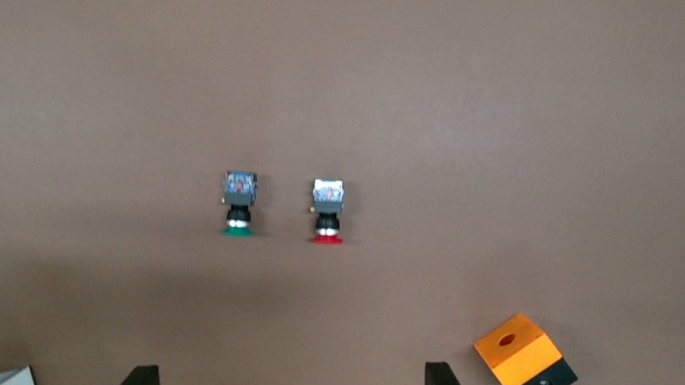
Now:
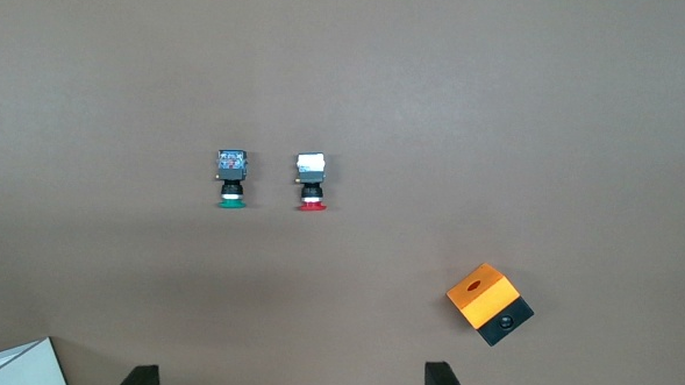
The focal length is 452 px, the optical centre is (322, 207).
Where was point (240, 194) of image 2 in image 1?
[247, 222]
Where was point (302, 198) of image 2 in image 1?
[317, 229]
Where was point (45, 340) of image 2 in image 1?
[26, 369]
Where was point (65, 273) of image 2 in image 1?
[52, 297]
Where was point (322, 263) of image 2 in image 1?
[335, 302]
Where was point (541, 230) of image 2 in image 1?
[586, 280]
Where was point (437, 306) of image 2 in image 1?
[463, 359]
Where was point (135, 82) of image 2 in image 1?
[139, 91]
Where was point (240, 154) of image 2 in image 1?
[249, 176]
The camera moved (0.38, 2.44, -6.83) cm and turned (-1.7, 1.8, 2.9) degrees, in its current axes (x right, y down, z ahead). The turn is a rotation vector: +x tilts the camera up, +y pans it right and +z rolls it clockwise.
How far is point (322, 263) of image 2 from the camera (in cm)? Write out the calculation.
In image 1: (335, 302)
Lens distortion: small
With the camera's turn undone = (335, 302) rotated by (1.7, -1.8, -2.9) degrees = (325, 288)
Disparity in y = 288 - 263 = 25 px
Pixels from centre = 288 - 207 = 81 px
Depth = (focal length * move down - pixels from centre * move ahead) / disparity = (452 * 2.44 - 81 * (-6.83)) / 25 = (1102.88 - (-553.23)) / 25 = 1656.11 / 25 = 66.2 cm
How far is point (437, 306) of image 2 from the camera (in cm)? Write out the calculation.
In image 1: (463, 359)
Lens distortion: small
With the camera's turn undone = (463, 359) rotated by (1.7, -1.8, -2.9) degrees = (453, 336)
Disparity in y = 336 - 306 = 30 px
Pixels from centre = 336 - 207 = 129 px
Depth = (focal length * move down - pixels from centre * move ahead) / disparity = (452 * 2.44 - 129 * (-6.83)) / 30 = (1102.88 - (-881.07)) / 30 = 1983.95 / 30 = 66.1 cm
